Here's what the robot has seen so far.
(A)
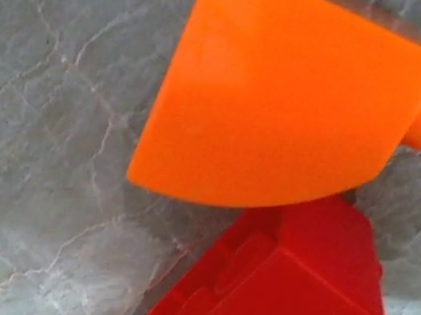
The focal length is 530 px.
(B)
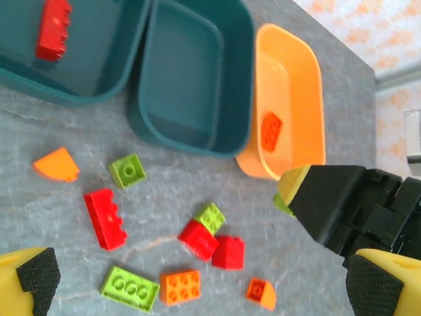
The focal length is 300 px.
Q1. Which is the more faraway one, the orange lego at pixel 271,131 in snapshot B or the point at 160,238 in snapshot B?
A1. the orange lego at pixel 271,131 in snapshot B

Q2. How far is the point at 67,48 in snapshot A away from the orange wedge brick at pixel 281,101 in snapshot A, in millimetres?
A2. about 53 mm

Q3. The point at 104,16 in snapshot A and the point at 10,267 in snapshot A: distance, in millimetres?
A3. about 64 mm

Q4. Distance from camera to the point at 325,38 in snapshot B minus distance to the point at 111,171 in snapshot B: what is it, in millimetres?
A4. about 357 mm

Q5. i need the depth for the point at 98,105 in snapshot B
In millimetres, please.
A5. about 350 mm

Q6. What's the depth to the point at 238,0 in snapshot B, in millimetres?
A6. about 425 mm

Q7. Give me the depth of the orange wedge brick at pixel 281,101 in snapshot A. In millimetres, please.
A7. about 62 mm

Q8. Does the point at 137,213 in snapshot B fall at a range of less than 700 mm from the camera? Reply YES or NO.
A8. YES

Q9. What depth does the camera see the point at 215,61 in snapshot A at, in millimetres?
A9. about 62 mm

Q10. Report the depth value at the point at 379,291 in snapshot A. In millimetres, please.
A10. about 78 mm

